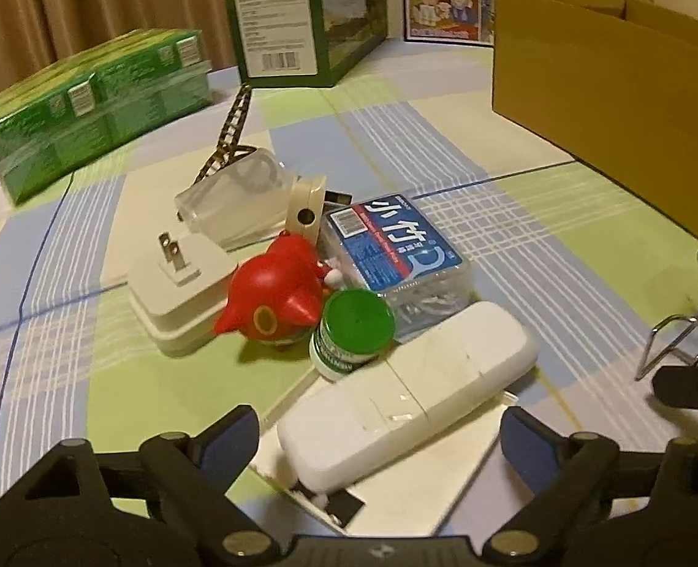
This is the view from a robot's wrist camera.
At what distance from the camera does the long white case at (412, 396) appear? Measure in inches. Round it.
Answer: 7 inches.
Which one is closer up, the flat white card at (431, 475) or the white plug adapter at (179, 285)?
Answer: The flat white card.
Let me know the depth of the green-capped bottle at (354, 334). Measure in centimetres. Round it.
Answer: 18 centimetres.
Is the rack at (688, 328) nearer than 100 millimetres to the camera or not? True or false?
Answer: False.
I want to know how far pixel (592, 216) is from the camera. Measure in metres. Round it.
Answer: 0.28 metres.
